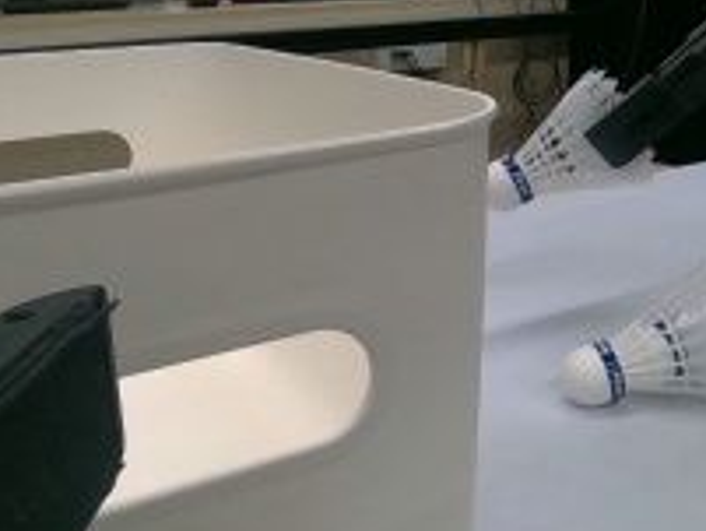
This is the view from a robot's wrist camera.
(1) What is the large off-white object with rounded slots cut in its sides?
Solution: A plastic bin
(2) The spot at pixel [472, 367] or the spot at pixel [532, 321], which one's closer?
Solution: The spot at pixel [472, 367].
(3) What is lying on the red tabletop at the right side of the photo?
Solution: The tabletop is white, not red, and a shuttlecock is lying on it.
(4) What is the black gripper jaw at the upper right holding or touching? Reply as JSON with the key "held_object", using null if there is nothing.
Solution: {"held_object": "shuttlecock"}
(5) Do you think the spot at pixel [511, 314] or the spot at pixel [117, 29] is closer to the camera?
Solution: The spot at pixel [511, 314].
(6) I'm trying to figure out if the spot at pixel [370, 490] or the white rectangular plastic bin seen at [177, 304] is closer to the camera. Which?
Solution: The white rectangular plastic bin seen at [177, 304].
